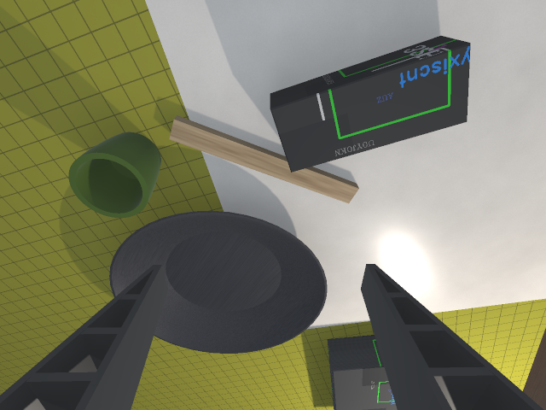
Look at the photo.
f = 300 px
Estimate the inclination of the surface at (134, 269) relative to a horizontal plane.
32 deg.
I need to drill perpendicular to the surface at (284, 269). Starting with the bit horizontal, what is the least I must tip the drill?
64 deg.
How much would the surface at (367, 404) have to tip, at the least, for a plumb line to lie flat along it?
90 deg.
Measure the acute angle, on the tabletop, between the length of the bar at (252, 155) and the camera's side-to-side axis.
23 deg.
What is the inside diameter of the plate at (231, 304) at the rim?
8 in.
